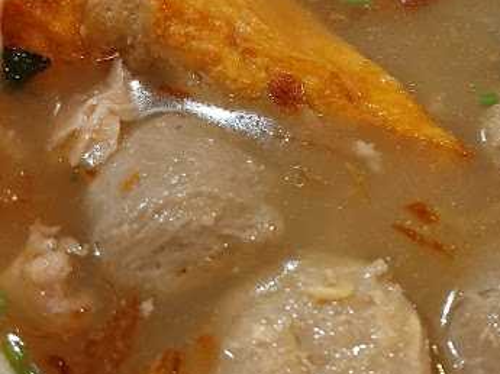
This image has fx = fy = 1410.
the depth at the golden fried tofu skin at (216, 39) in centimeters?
26.7
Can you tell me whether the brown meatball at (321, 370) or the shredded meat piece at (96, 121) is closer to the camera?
brown meatball
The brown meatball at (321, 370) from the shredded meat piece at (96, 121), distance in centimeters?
6.7
